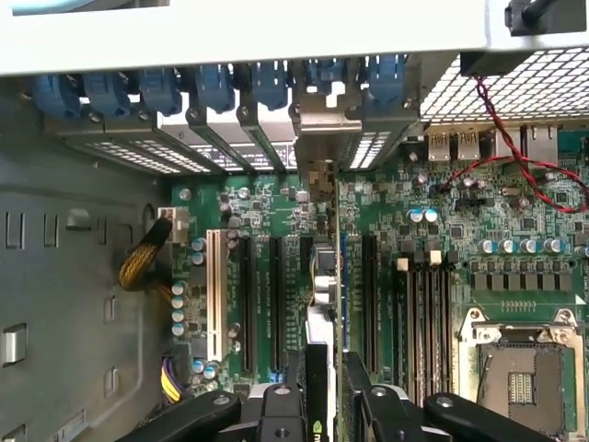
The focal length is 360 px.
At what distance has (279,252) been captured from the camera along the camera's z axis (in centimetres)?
23.7

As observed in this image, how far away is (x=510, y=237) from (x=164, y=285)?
23.2 cm

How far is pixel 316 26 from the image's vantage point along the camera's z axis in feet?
0.31

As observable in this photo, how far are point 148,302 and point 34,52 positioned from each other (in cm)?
16.8

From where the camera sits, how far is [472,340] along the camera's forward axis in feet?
0.76

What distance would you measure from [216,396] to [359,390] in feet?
0.13

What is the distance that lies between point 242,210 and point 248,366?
0.10 metres

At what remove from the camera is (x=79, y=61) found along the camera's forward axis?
0.329 feet

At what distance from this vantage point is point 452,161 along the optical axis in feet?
0.78

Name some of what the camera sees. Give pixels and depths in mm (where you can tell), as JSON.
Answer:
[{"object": "blue latches", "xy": [216, 87], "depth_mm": 127}, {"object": "empty CPU socket", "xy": [519, 378], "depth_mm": 230}, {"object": "gpu", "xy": [323, 281]}]

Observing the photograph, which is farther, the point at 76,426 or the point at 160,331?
the point at 160,331

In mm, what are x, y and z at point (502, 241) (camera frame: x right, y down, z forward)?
(135, 11, 232)

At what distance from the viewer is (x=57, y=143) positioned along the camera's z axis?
6.12 inches

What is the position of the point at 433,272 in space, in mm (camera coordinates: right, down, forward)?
(89, 30, 231)

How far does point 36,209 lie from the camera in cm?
14.4

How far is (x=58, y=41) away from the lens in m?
0.10

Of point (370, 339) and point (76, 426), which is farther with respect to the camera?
point (370, 339)

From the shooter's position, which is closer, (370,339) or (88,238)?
(88,238)
